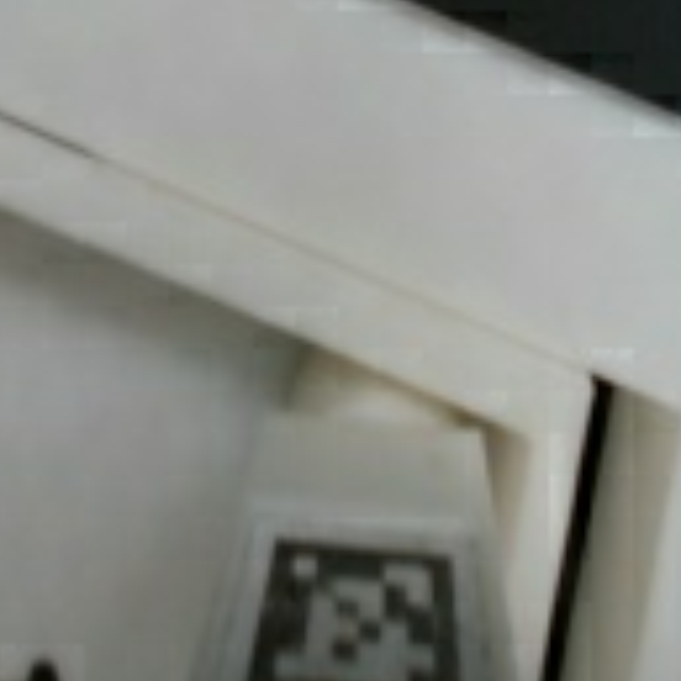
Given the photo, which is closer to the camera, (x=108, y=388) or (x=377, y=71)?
(x=377, y=71)

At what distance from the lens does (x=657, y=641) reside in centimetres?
11.5

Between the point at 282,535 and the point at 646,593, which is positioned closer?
the point at 282,535

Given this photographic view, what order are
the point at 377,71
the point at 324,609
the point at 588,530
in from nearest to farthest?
the point at 324,609 → the point at 377,71 → the point at 588,530

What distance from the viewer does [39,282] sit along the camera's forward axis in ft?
0.458

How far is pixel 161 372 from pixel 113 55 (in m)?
0.041

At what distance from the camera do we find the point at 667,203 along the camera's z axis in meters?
0.106

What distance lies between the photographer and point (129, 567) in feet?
0.480

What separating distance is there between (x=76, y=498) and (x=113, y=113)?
0.051 meters

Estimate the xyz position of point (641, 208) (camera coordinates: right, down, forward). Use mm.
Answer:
(38, -9, 106)

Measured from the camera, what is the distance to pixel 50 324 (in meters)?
0.141

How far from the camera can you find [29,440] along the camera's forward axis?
0.144m

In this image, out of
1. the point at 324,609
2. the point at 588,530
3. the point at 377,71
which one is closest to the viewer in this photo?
the point at 324,609

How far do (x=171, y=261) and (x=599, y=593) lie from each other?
0.069 m

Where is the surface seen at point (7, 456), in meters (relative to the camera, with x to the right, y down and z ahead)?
(-0.057, 0.011, 0.145)

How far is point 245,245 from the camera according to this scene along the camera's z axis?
11.1 centimetres

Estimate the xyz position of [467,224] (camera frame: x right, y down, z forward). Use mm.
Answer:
(16, -8, 107)

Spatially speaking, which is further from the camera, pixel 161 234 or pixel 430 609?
pixel 161 234

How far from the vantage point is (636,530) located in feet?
0.388

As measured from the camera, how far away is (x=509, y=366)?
110 mm

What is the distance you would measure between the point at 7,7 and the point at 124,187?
1.9cm
